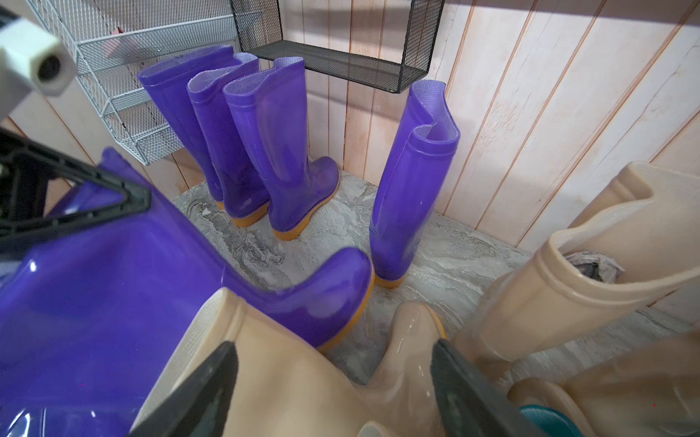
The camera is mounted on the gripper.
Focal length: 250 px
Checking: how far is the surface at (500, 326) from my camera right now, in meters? About 0.193 m.
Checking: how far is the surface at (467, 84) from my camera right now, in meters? About 0.417 m.
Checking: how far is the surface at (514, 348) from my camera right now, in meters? About 0.198 m.
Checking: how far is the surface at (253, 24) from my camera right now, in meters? About 0.469 m.
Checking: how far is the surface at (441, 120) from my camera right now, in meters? About 0.244 m.
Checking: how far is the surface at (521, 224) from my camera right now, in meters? About 0.477 m.
